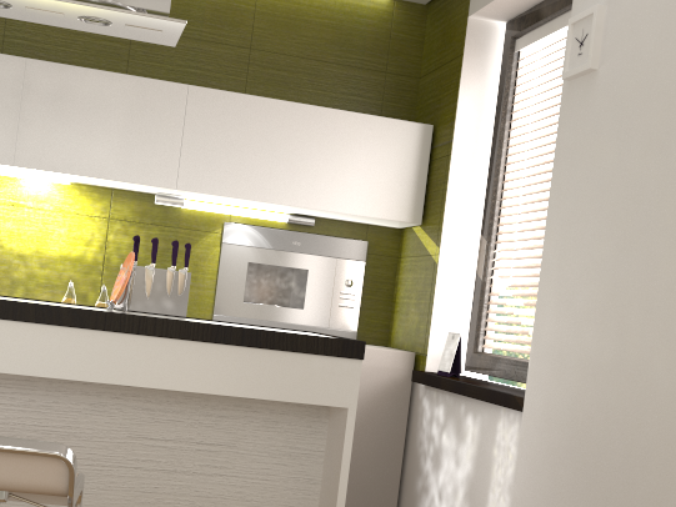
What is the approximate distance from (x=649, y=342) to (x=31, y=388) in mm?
1698

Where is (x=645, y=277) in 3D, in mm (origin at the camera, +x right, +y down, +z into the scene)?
(750, 60, 2718)

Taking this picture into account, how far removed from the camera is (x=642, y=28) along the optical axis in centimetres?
292

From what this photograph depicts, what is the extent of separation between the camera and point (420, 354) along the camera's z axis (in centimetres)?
462

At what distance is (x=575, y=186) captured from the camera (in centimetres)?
317

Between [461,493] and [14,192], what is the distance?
7.40ft

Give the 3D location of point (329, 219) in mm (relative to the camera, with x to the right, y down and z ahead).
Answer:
(-40, -154, 5024)

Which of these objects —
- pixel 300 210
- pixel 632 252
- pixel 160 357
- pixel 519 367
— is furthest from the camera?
pixel 300 210

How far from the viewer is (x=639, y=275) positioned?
9.02 feet

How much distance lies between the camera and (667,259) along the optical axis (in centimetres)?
263

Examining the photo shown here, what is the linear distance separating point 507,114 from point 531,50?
8.94m

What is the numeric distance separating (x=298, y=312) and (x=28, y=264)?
3.91 ft

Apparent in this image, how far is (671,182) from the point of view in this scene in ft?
8.75

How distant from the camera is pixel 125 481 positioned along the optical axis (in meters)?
3.19

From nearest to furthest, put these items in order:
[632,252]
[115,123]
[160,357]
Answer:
[632,252] < [160,357] < [115,123]

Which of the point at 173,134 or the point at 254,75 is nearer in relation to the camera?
the point at 173,134

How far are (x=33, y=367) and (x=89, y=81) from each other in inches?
71.4

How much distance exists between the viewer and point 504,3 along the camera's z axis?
4368mm

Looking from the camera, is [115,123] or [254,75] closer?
[115,123]

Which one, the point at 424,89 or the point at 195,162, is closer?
the point at 195,162

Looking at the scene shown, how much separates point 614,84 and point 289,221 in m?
2.17

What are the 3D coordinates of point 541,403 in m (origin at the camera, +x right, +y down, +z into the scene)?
(0.59, 0.43, 3.18)

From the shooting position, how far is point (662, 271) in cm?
265
